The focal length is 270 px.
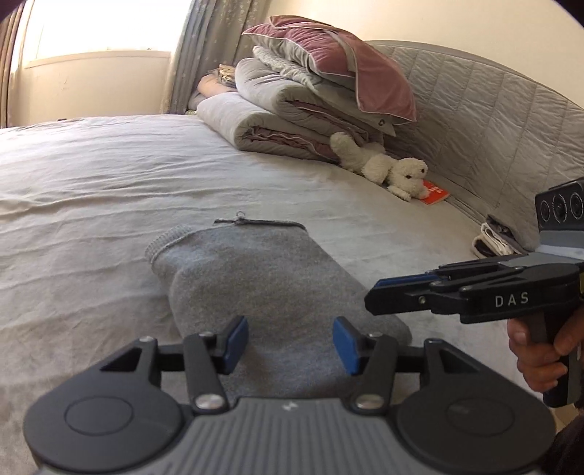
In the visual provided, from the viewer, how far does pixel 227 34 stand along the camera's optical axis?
1752 millimetres

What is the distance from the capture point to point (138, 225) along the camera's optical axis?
1.037ft

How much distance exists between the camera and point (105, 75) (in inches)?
57.76

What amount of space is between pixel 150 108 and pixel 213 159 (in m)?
1.91

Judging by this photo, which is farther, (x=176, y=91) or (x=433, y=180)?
(x=176, y=91)

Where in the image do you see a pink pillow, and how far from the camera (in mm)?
(331, 53), 572 mm

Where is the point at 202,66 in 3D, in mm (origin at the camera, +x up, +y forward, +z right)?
(1623, 1815, -738)

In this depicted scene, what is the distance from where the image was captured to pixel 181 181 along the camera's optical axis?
46.7 centimetres

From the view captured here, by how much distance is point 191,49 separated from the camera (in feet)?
5.37

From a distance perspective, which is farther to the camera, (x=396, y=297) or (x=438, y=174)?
(x=438, y=174)

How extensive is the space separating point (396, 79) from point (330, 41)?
9.31 inches

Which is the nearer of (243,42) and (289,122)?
(289,122)

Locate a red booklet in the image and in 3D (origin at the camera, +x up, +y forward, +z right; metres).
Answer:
(434, 193), at (0.216, 0.801, 0.478)

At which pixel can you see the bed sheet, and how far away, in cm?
[91, 190], 36.1 cm

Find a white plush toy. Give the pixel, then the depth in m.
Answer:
[386, 171], 0.752 m

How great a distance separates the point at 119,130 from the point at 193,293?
0.91 metres

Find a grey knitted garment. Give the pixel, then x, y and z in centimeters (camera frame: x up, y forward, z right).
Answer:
[263, 277], at (-1.4, 20.5, -2.0)

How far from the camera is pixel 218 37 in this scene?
172.1 centimetres

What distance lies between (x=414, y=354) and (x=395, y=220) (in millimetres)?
504

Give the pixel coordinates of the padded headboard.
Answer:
(492,121)

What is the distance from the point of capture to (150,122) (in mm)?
941

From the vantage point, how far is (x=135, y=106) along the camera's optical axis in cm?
177.8

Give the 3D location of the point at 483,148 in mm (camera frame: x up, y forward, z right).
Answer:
(390, 736, 690)
